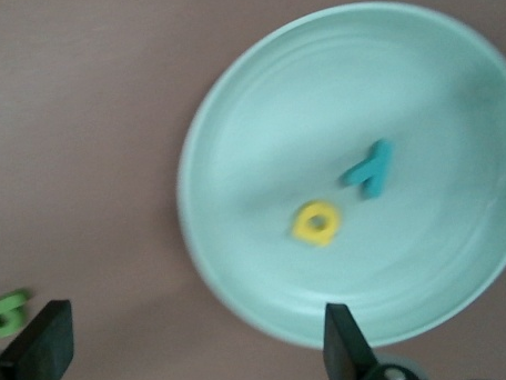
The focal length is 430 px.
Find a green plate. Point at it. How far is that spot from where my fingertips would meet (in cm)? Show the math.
Where the fingertips would meet: at (202, 312), depth ≈ 16.4 cm
Green plate: at (239, 167), depth ≈ 25.1 cm
Ahead = object depth - fingertip depth = 25.1 - 16.4 = 8.7 cm
Right of the fingertips ≈ 1.6 cm
Down from the fingertips ≈ -5.3 cm
Straight-line distance = √(ahead² + right² + down²) = √(8.7² + 1.6² + (-5.3)²) = 10.3 cm
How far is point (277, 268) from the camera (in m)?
0.267
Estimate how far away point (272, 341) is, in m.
0.289
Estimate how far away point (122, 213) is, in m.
0.265
